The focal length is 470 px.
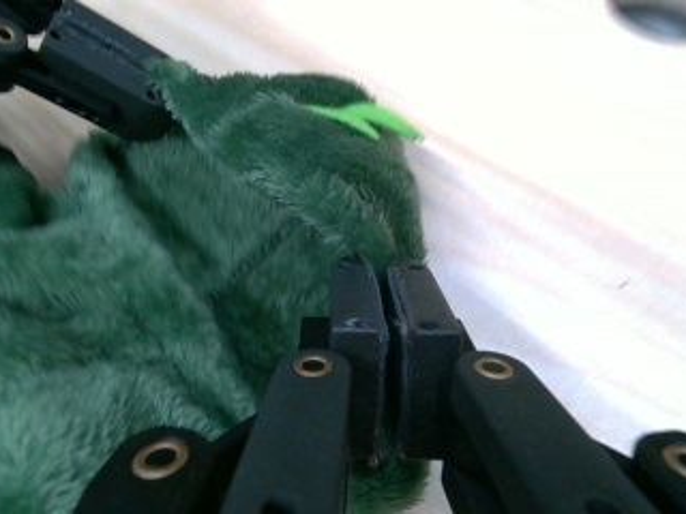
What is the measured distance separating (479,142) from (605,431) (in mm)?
99

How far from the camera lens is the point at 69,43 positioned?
0.123 metres

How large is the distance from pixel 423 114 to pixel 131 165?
0.103 metres

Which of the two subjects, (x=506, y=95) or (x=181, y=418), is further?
(x=506, y=95)

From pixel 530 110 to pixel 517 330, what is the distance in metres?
0.084

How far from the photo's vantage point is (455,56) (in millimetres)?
186

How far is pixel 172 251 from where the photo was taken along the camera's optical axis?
0.126m

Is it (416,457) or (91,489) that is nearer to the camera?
(91,489)

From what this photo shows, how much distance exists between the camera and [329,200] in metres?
0.098

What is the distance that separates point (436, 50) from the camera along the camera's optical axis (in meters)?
0.188

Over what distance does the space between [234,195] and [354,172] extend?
0.048m

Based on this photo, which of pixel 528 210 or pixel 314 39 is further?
pixel 314 39

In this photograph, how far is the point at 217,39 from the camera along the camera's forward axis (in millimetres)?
200

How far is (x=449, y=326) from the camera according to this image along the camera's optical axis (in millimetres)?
77

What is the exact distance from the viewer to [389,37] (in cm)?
19.3

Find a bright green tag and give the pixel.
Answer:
[363,118]

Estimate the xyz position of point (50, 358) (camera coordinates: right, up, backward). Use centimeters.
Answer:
(-5.6, -2.0, -8.7)

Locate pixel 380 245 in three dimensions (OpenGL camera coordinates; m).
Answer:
(0.008, 0.003, -0.105)
